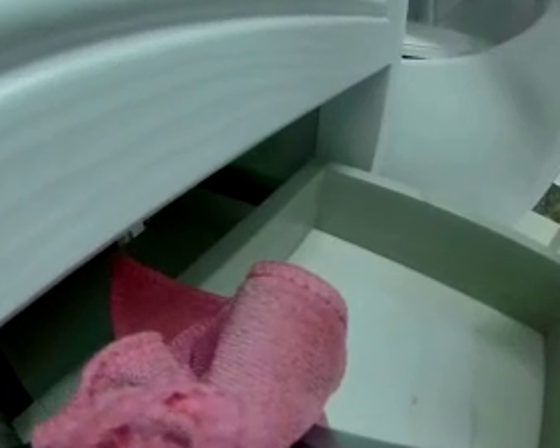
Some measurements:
Between the surface at (293,114) and the surface at (345,389), the object deeper in the scene is the surface at (345,389).
From the cloth at (232,369) to the surface at (293,114) it is 7.7 cm.
The range from the camera to the cloth at (232,369) is 7.0 cm.
In the real scene, the surface at (128,295) and the surface at (112,431) are separated by 5.8 cm, point to point.
